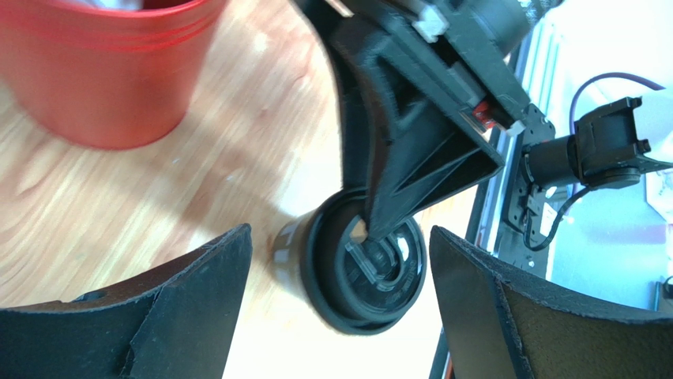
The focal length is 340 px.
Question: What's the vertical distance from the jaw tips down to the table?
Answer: The tips are 13.8 cm up.

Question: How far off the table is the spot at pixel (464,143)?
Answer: Its height is 17.1 cm.

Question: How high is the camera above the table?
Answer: The camera is at 26.8 cm.

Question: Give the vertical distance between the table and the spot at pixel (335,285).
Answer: It's 10.8 cm up.

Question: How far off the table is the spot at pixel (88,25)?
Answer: It's 14.4 cm up.

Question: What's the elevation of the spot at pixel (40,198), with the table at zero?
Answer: Its height is 0.0 cm.

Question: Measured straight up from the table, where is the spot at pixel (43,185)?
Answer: It's 0.0 cm up.

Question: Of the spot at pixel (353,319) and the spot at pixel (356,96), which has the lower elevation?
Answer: It's the spot at pixel (353,319).

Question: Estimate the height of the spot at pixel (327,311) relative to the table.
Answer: It's 10.1 cm up.

